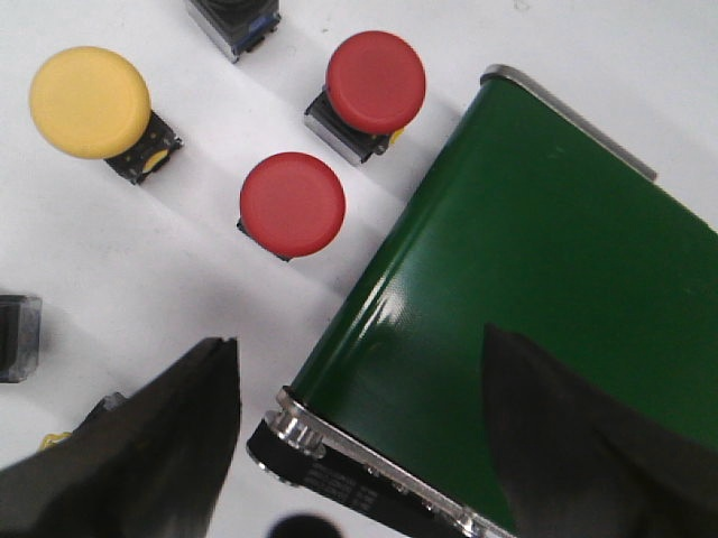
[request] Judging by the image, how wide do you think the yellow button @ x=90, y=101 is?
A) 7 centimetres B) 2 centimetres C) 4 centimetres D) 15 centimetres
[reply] C)
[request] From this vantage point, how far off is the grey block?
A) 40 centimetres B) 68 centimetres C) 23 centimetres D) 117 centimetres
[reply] C)
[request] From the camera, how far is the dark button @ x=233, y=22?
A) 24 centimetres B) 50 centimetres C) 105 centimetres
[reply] A)
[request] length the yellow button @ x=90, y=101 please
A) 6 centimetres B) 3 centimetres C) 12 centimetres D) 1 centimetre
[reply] A)
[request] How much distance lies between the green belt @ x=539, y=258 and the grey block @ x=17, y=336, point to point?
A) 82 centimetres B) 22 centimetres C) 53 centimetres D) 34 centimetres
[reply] B)
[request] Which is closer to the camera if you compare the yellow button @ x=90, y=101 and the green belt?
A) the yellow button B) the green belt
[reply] A)
